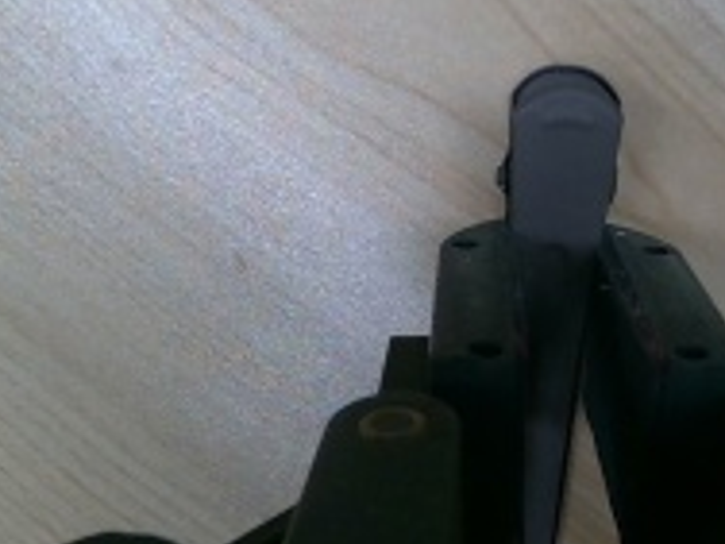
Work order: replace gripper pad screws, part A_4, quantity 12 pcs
Q1. Give the depth of the slim dark grey rod @ x=564, y=133 relative to the camera. Use centimeters.
A1. roughly 8.1 cm

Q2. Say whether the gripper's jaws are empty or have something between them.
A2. The jaws have a long grey object between them.

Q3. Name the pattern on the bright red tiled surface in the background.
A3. It isn't red tile; it's pale wood with a grain pattern.

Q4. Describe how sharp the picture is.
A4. Blurry and grainy, with soft edges.

Q5. What's the camera's distance to the spot at x=541, y=468? Use centimeters.
A5. roughly 9.3 cm

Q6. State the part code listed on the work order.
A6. A_4

